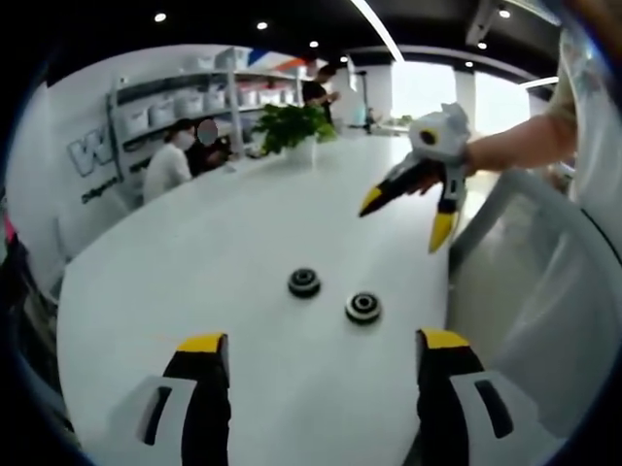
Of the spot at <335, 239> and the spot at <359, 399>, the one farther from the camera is the spot at <335, 239>.
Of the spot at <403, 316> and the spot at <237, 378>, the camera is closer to the spot at <237, 378>.
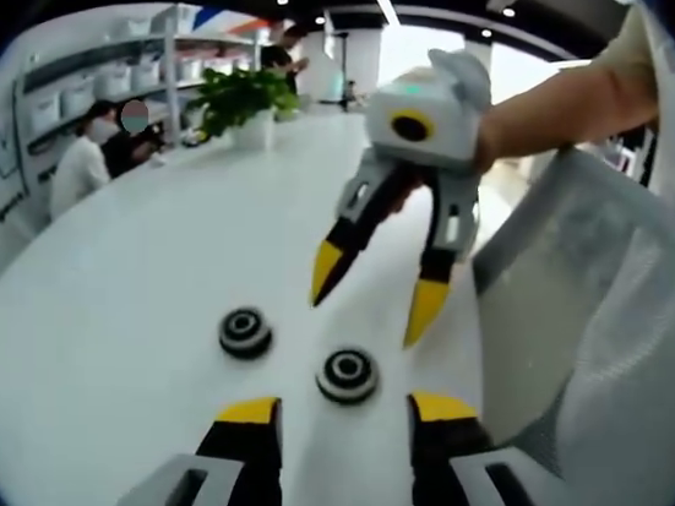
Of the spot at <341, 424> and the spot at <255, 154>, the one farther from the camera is the spot at <255, 154>.
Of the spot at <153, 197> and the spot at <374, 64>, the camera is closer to the spot at <153, 197>.
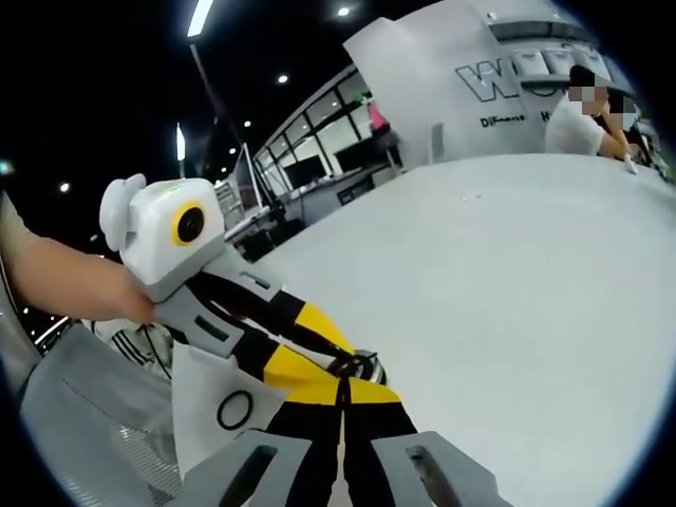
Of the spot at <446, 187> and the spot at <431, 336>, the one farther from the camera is the spot at <446, 187>.
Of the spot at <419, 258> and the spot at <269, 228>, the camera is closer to the spot at <419, 258>.
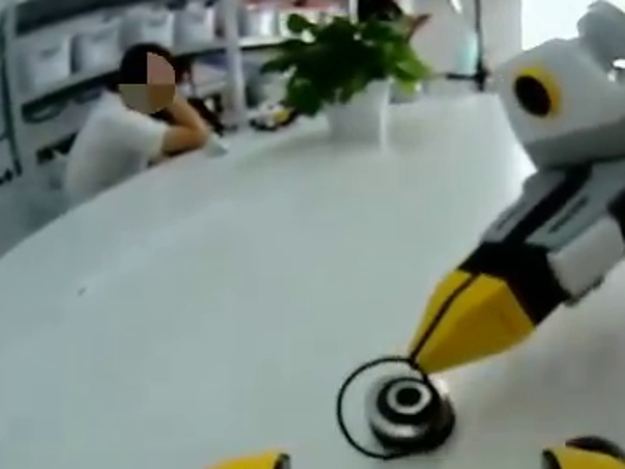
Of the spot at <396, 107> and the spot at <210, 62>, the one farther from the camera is the spot at <210, 62>.
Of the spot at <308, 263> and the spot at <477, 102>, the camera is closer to the spot at <308, 263>.
